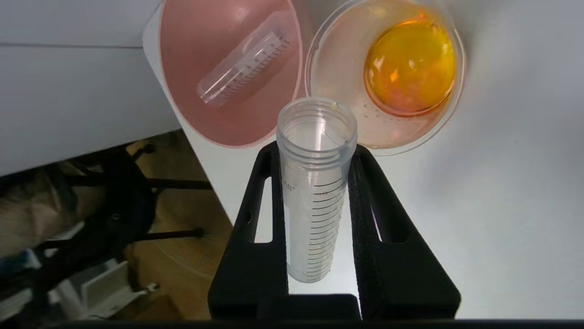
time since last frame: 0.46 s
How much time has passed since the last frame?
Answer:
0.46 s
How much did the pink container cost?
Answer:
Can't tell from the photo.
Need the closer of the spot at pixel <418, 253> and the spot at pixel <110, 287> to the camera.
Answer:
spot at pixel <418, 253>
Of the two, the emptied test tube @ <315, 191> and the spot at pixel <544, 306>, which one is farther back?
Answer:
spot at pixel <544, 306>
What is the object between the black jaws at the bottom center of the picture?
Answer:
It is a clear plastic tube with graduation lines on its side.
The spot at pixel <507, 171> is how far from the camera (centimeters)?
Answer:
22.1
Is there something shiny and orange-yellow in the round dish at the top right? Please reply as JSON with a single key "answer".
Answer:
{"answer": "yes"}
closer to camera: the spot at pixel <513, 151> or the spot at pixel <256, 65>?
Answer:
spot at pixel <513, 151>
